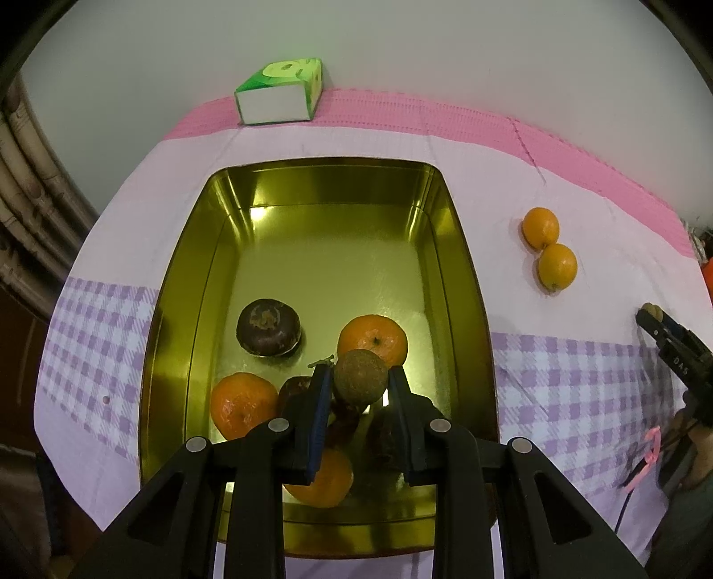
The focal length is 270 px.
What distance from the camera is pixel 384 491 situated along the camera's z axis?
129 millimetres

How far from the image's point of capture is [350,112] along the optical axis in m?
0.31

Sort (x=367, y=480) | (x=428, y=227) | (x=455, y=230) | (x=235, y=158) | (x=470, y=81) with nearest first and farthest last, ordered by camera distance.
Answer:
(x=367, y=480) < (x=455, y=230) < (x=428, y=227) < (x=235, y=158) < (x=470, y=81)

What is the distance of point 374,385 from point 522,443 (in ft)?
0.21

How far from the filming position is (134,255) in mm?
195

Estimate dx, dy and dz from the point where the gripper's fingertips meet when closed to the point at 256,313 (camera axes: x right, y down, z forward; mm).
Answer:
(-58, -28, 20)

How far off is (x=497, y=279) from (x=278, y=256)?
168mm

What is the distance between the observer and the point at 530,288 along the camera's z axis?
0.631 feet

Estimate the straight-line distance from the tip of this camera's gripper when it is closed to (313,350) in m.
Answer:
0.04

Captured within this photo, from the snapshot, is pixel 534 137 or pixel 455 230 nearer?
pixel 455 230

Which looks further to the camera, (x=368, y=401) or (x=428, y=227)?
(x=428, y=227)

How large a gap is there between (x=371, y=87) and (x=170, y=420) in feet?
1.60

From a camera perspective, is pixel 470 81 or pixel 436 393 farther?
pixel 470 81

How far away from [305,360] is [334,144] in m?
0.23

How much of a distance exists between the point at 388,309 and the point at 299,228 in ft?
0.31

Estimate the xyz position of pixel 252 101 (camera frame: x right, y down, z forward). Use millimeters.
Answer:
(-131, -252, 259)

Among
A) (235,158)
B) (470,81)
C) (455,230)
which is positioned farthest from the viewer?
(470,81)

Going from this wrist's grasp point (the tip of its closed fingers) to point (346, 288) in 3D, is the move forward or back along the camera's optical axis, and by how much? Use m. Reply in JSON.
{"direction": "forward", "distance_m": 0.055}

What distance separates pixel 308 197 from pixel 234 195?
0.06m

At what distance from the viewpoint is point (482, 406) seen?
0.388 ft

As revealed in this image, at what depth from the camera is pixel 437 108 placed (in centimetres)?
32.4

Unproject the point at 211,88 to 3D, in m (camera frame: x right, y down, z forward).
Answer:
(-0.263, -0.385, 0.328)

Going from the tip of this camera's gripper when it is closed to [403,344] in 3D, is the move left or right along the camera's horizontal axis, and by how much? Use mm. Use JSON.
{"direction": "right", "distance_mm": 25}

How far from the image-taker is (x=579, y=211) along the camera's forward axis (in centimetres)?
24.6

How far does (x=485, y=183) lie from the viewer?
24.7 cm

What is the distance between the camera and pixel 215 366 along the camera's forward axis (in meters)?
0.16

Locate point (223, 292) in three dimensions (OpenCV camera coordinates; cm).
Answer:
(-9.6, -0.6, 18.1)
